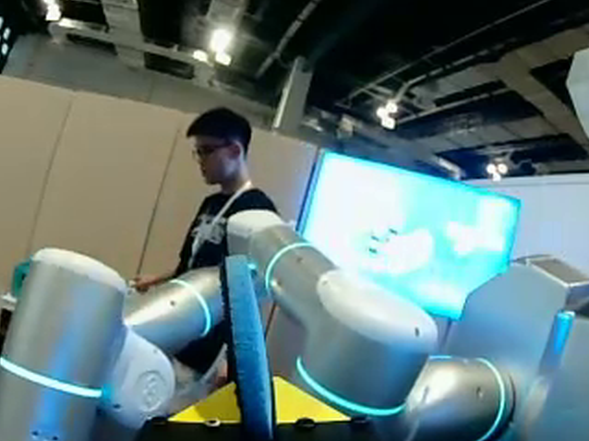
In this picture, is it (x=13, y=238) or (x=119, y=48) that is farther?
(x=119, y=48)

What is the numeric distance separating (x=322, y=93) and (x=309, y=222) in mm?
5948

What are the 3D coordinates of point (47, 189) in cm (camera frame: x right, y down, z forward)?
(-148.3, -20.0, 201.1)

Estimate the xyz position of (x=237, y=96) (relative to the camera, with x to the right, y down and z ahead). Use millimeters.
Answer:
(-1112, -2471, 7457)

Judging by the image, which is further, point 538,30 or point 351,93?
point 351,93

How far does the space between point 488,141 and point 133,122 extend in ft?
22.720

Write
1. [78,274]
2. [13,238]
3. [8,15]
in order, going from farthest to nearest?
[8,15]
[13,238]
[78,274]

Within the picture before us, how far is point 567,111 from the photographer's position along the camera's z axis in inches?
209.83

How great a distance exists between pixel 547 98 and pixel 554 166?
180.2cm

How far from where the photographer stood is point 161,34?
6.668 meters

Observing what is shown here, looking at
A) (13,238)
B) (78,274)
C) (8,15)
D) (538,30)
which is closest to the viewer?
(78,274)

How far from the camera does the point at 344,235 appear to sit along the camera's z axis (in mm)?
1931

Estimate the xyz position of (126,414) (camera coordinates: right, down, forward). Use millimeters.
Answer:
(-152, 179, 303)

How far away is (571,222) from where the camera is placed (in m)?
2.503

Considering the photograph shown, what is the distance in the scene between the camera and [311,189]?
6.723 feet

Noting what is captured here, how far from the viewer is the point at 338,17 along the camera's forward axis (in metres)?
5.279

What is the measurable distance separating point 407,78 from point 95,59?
6178 mm

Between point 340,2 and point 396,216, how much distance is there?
438.9 centimetres

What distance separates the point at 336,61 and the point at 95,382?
6.780 metres

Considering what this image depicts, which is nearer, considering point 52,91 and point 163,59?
point 52,91

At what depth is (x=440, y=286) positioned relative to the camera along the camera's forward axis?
1.745m

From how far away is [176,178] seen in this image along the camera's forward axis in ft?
7.041

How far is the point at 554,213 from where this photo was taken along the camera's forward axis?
2709 millimetres
